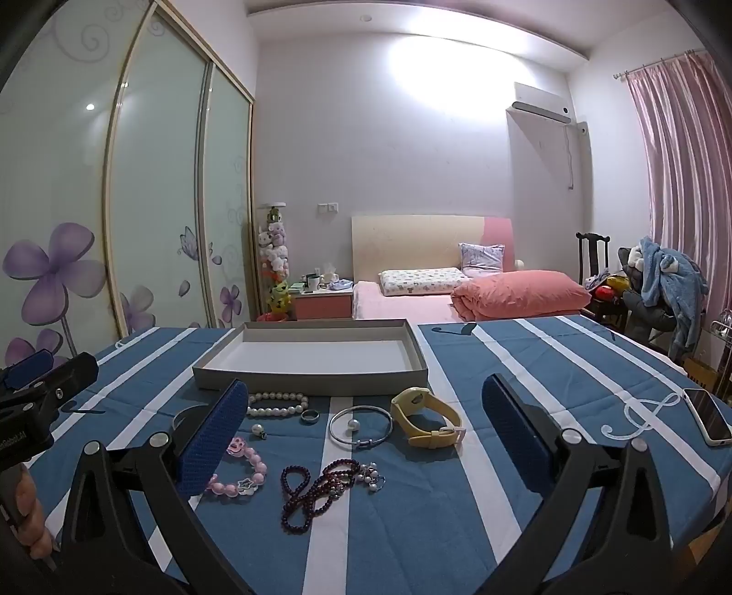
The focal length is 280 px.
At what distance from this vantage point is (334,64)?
2.016 metres

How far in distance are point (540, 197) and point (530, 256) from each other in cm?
62.8

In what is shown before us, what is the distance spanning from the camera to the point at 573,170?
7.410 feet

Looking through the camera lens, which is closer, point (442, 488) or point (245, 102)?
point (442, 488)

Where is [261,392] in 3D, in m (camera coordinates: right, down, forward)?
(-0.139, 0.128, 0.345)

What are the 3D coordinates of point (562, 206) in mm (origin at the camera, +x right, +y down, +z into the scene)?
(2080, -958, 2351)

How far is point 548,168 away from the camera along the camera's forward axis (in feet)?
7.427

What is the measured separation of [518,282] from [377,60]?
2.411 m

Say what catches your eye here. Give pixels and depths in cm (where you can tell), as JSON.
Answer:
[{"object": "yellow watch", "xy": [428, 418], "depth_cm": 29.5}, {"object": "grey tray", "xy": [311, 375], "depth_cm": 33.6}, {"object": "dark red bead strand", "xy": [316, 488]}, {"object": "phone", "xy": [709, 417]}, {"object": "pearl bracelet", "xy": [278, 404]}, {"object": "silver bangle", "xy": [360, 427]}]

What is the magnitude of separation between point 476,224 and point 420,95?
1334mm

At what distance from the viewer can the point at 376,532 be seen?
156 mm

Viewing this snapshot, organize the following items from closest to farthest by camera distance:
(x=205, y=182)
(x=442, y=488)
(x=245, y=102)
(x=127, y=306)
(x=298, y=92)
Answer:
(x=442, y=488) < (x=127, y=306) < (x=205, y=182) < (x=245, y=102) < (x=298, y=92)

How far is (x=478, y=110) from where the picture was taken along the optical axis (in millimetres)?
2139

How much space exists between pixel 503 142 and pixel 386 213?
4.607ft

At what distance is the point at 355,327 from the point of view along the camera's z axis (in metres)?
0.534

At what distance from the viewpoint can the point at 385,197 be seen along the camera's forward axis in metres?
2.334

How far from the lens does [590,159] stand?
207.8 centimetres

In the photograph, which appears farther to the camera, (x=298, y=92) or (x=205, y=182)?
(x=298, y=92)
